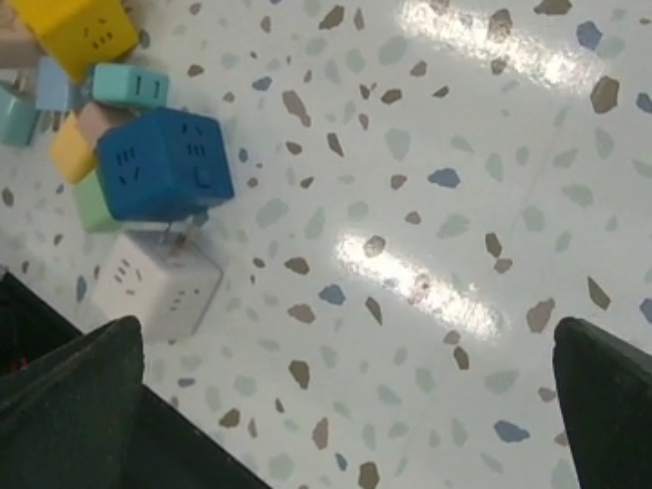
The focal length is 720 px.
To grasp the blue socket cube near x=163, y=171, what opening width is needed?
It measures about 84 mm.
depth of the blue socket cube near x=163, y=171
It's 441 mm away.
